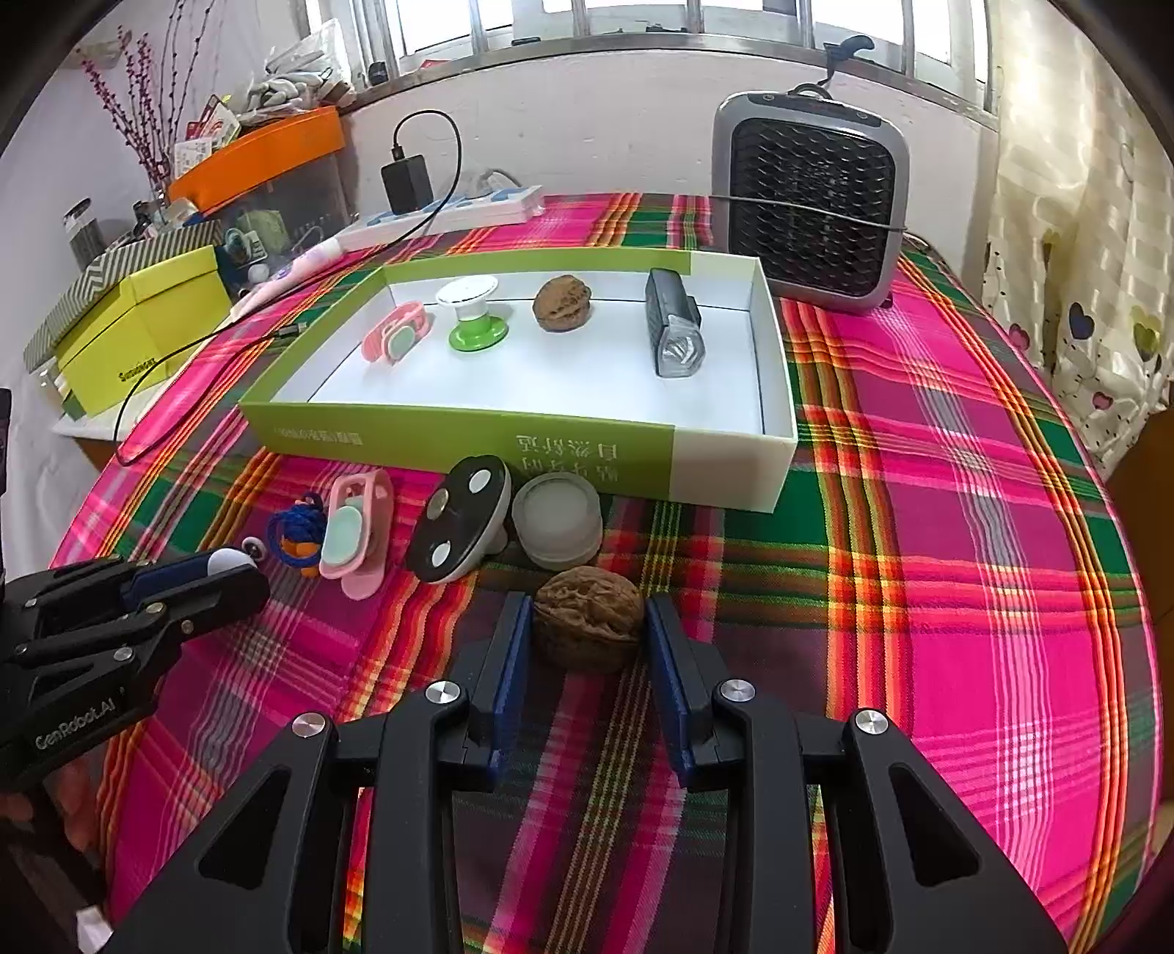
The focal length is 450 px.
**If the camera's far clipping plane were pulled steadily inward, which of the walnut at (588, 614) or the grey heater would get clipped first?**
the grey heater

**If a lamp at the camera lit two equally pale objects, which would get less light, the grey heater or the walnut?**
the grey heater

**To crop away whatever lies beyond the grey heater, on the side opposite the walnut, which edge of the image would you trim, left or right?**
right

**If this photo were cut into a left photo and a right photo, which one, right or left, would the grey heater mostly fit into?**
right

**Zoomed in at the bottom of this image and scrolling up, which of the walnut or the grey heater comes into view first?**
the walnut

